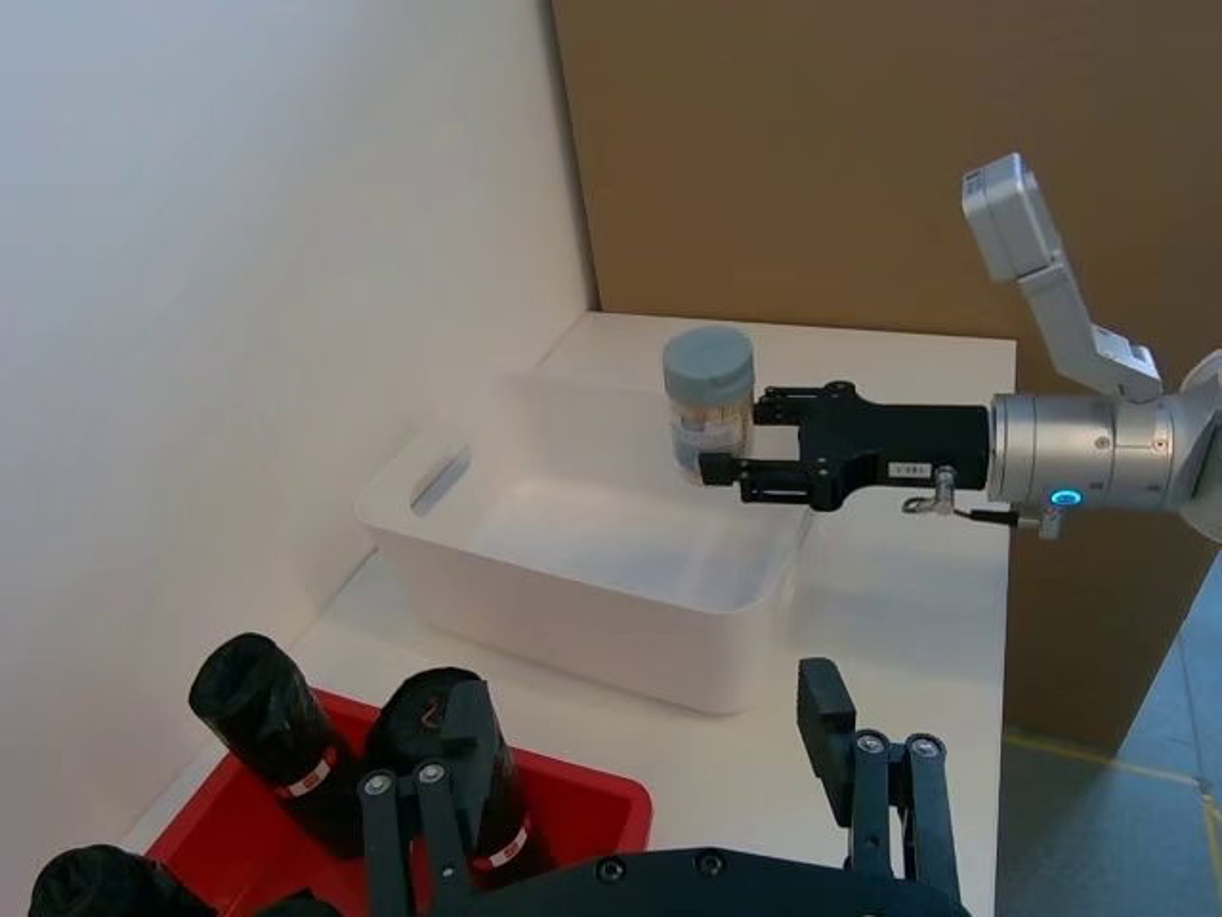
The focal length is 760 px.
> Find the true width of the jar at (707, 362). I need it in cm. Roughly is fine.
5 centimetres
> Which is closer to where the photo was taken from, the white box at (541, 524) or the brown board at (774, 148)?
the white box
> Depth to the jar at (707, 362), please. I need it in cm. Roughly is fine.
41 centimetres
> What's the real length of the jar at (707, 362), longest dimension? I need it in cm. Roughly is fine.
7 centimetres
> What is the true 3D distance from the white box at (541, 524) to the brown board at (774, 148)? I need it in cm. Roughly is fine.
45 centimetres
